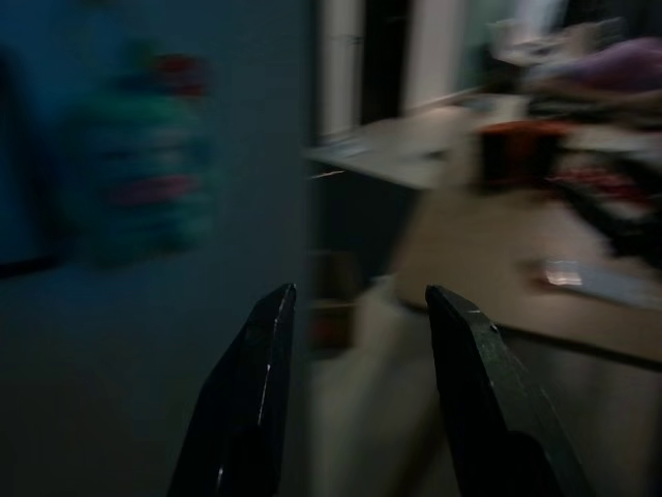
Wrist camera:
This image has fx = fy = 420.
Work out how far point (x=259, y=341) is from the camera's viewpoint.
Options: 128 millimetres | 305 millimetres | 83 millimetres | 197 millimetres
83 millimetres
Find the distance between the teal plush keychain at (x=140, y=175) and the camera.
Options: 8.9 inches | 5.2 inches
8.9 inches
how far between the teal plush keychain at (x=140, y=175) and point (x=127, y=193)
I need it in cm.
1.2 centimetres
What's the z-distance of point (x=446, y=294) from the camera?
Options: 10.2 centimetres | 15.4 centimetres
10.2 centimetres
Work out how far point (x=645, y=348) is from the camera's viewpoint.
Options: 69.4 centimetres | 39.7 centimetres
39.7 centimetres
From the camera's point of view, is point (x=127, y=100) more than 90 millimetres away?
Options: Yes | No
Yes
